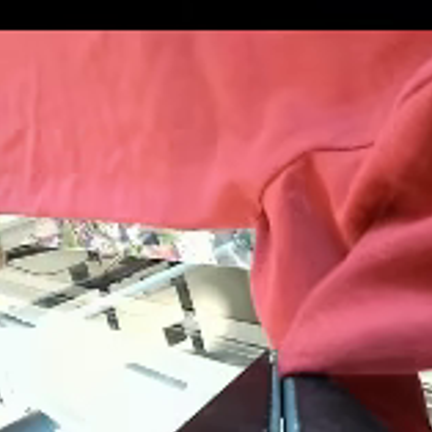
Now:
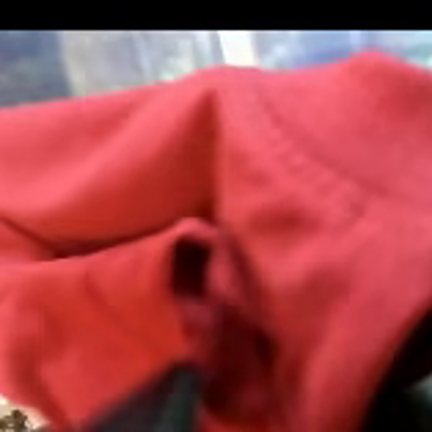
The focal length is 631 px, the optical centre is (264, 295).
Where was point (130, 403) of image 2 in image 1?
on the gripper
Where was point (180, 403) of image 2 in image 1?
on the gripper
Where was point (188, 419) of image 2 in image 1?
on the gripper
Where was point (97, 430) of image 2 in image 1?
on the gripper
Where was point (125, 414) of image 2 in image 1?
on the gripper
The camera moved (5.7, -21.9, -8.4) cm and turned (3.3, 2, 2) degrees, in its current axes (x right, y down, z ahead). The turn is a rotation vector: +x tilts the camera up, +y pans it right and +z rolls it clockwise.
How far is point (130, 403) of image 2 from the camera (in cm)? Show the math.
Same point in image 1: it moves with the camera, so can't triangulate
Estimated depth ≈ 12.9 cm
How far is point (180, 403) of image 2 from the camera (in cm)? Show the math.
Same point in image 1: it moves with the camera, so can't triangulate
Estimated depth ≈ 13.3 cm
